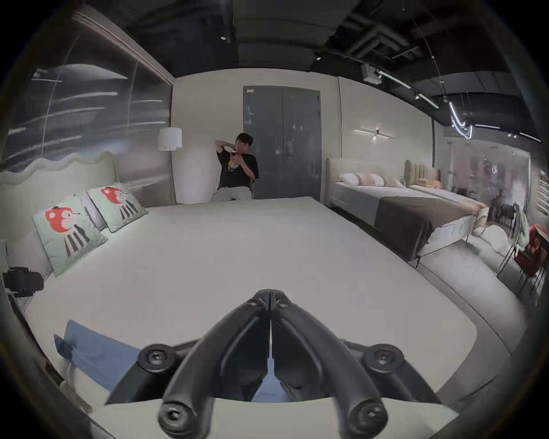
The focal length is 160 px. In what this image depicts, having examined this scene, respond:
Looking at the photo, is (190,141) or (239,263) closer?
(239,263)

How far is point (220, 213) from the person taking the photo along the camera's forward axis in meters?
1.063

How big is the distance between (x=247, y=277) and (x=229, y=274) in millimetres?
57

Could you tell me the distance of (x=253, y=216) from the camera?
3.185 ft

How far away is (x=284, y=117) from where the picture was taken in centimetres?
260.5

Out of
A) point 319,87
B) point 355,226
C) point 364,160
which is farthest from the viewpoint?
point 364,160

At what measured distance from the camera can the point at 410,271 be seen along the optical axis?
409mm

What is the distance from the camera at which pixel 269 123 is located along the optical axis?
2612 mm

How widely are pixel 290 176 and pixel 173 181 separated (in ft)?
7.396

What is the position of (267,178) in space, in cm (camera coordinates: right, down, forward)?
(-12.4, -78.7, 295.1)

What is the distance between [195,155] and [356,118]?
10.866 ft

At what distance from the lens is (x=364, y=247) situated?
0.585 m

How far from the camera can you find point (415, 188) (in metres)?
2.933

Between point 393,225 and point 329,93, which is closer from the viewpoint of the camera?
point 393,225

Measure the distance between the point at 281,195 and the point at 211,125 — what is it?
1.880 meters

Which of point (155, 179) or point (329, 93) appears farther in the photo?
point (329, 93)

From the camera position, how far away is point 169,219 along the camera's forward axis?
96.2 centimetres

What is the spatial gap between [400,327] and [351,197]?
229.9cm

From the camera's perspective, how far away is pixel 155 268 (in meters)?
0.455

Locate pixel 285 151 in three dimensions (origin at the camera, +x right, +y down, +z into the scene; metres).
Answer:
(0.204, -1.283, 2.824)

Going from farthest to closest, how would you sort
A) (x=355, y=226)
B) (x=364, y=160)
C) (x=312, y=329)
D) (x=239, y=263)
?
(x=364, y=160), (x=355, y=226), (x=239, y=263), (x=312, y=329)

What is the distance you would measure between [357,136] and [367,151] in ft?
1.295

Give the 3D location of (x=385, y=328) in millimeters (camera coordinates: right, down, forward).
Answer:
(242, 235, 248)
